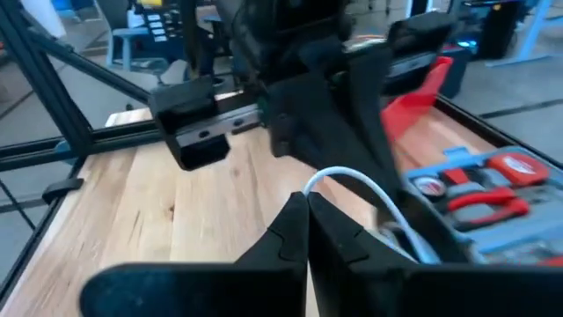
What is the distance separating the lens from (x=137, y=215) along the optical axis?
1.361 ft

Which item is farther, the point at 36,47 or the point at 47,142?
the point at 47,142

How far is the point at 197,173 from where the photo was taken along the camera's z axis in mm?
483

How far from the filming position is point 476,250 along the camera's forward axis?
0.973 ft

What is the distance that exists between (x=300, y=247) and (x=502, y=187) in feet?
1.377

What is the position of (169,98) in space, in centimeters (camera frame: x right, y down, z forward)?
(-5.6, -3.0, 14.3)

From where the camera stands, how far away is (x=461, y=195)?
0.364 metres

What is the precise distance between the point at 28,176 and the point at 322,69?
0.654 metres

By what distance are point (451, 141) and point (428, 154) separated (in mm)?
61

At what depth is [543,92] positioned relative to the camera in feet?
7.176

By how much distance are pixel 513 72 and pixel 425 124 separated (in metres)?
2.725

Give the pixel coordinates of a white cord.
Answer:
[342,171]

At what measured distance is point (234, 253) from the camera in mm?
351

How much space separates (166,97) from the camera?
0.143 meters

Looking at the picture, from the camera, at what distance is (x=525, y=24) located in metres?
2.663

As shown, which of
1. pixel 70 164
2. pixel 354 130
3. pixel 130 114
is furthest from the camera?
pixel 130 114

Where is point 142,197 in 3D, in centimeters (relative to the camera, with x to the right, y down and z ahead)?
(-21.6, 6.1, 44.6)

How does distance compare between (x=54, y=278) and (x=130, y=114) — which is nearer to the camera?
(x=54, y=278)
